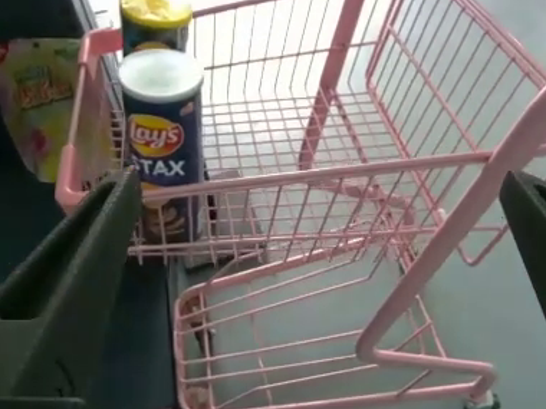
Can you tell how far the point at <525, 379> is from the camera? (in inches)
40.0

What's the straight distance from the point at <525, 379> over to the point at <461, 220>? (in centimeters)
78.5

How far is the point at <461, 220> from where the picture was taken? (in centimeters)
43.1

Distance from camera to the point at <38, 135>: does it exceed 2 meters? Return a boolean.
False

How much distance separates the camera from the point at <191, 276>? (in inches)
47.0

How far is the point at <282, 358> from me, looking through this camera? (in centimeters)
106.8

